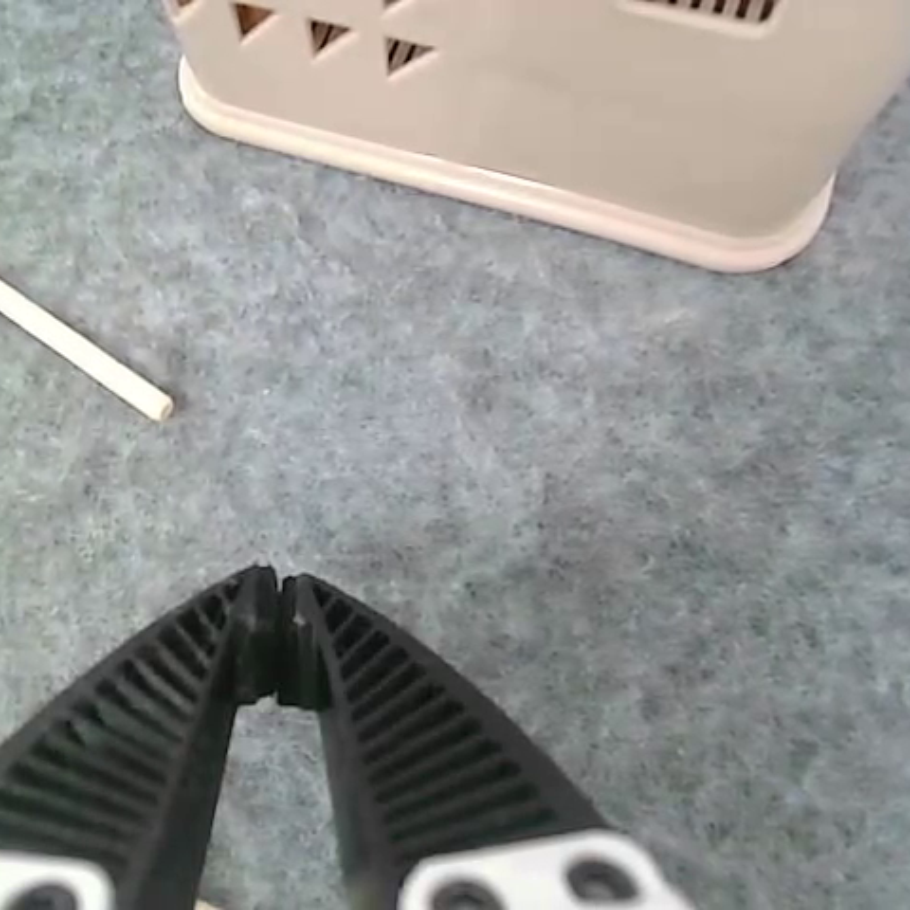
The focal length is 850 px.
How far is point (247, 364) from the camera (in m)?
0.179
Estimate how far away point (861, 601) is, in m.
0.152
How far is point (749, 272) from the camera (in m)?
0.175
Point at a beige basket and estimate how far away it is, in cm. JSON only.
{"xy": [675, 127], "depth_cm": 15.1}
